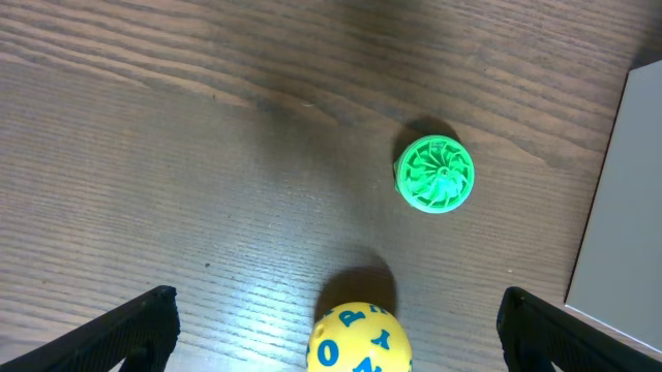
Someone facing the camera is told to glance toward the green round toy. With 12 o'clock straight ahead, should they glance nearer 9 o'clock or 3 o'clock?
9 o'clock
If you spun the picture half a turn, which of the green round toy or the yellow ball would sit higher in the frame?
the yellow ball
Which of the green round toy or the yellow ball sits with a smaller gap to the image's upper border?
the green round toy
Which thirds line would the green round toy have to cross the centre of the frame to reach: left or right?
left
